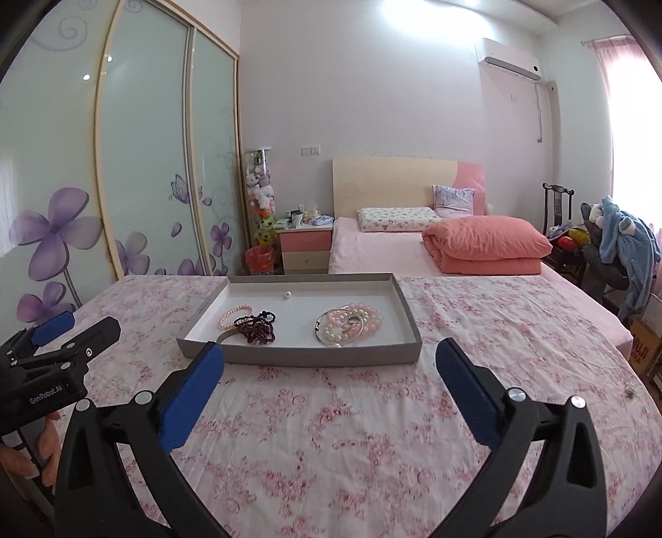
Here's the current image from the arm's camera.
What depth would a depth sensor at the camera report for the nightstand at (305, 244)? A rough figure will do. about 215 cm
Does the bed at (414, 253) fall at a range of less than 300 cm from the camera? yes
The single pearl at (286, 295) is how far from the camera? A rough figure will do. about 46 cm
Say which is more distant from the camera: the cloth-covered table at (331, 435) or the shallow grey tray at (298, 357). the shallow grey tray
depth from camera for the spot at (239, 221)
A rough figure will do. about 229 cm
Is the distance from the camera to the spot at (426, 136) smaller than the distance from the camera to the spot at (232, 335)? no
Checking: how far is the spot at (370, 486) from my camera right now? A rough figure will do. about 15 cm
